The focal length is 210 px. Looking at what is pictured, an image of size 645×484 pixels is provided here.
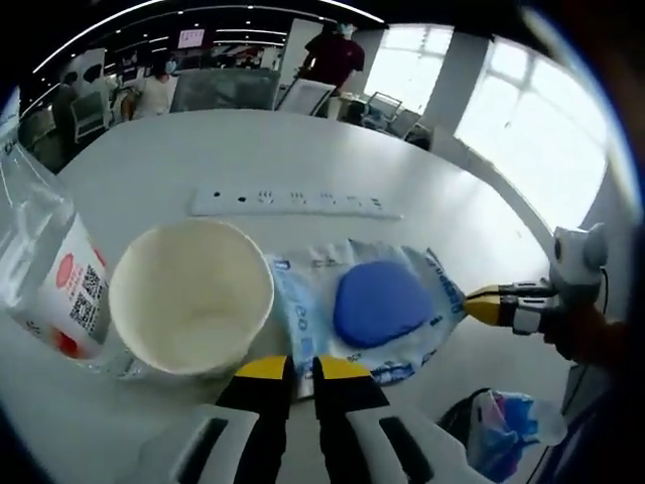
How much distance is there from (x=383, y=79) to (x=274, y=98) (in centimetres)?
302.6

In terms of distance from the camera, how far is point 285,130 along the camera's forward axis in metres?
0.424

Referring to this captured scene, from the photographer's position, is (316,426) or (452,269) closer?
(316,426)

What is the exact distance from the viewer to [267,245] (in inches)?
8.08

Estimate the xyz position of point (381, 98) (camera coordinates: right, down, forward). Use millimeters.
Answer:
(860, -1947, 2029)

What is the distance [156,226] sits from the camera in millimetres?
194

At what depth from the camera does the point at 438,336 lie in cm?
16.4

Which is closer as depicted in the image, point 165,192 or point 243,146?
point 165,192

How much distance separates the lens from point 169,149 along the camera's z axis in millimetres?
311

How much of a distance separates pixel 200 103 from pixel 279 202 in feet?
2.719

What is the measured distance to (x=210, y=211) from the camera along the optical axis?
0.729ft

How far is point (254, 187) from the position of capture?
26.3 centimetres

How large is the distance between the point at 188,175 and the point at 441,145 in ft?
5.582

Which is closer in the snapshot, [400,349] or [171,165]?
[400,349]

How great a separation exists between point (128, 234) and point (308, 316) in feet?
0.731

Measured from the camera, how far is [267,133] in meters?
0.398

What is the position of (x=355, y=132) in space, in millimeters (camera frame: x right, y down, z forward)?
(117, -334, 507)

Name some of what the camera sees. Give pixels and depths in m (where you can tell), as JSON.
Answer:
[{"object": "long white power strip", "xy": [296, 202], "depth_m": 0.256}, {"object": "small blue floral tissue pack", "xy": [504, 424]}, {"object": "white round worktop", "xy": [303, 151], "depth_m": 0.357}, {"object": "QR code", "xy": [82, 311]}, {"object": "white paper cup", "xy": [192, 295]}, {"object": "flat blue-and-white printed wet-wipe packet", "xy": [389, 301], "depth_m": 0.171}]
